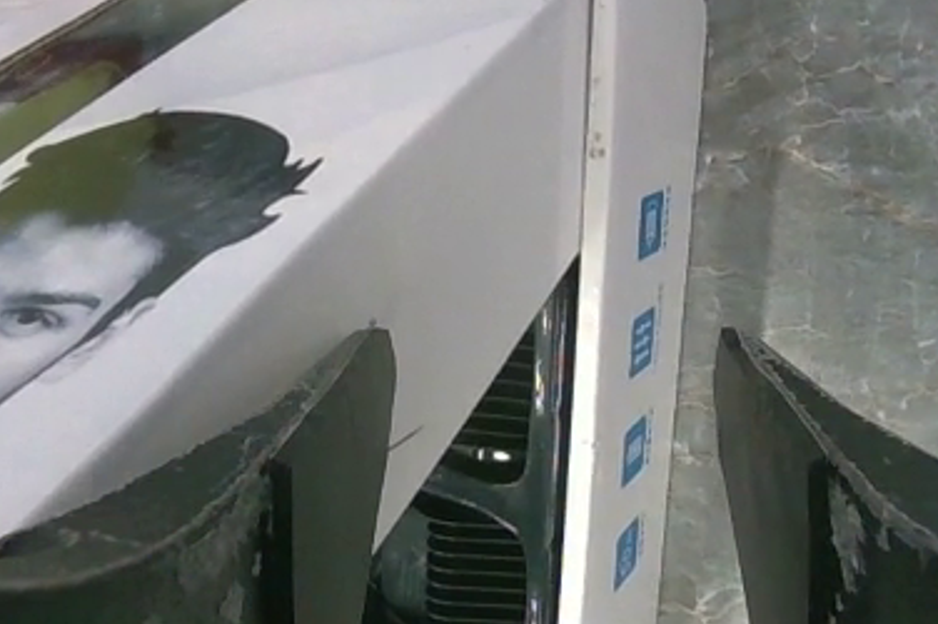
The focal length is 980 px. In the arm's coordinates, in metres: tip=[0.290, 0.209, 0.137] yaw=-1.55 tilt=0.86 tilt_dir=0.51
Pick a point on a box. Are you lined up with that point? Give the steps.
Box: pixel (98, 188)
Spot straight below the gripper: (782, 241)
Error right in the picture ≈ -0.068 m
Error up in the picture ≈ 0.024 m
Picture right, in the arm's axes = (cos(yaw), sin(yaw)) = (cos(-1.55), sin(-1.55)) = (0.021, -1.000)
Picture up, in the arm's axes = (-sin(yaw), cos(yaw)) = (1.000, 0.021)
Move = error right × picture right + error up × picture up = -0.068 × (0.021, -1.000) + 0.024 × (1.000, 0.021) = (0.023, 0.069) m
Goal = tip + move = (0.290, 0.209) + (0.023, 0.069) = (0.313, 0.278) m
Distance to move = √(0.023² + 0.069²) = 0.073 m
Lined up (within 0.02 m)? 0.073 ≥ 0.02, so no
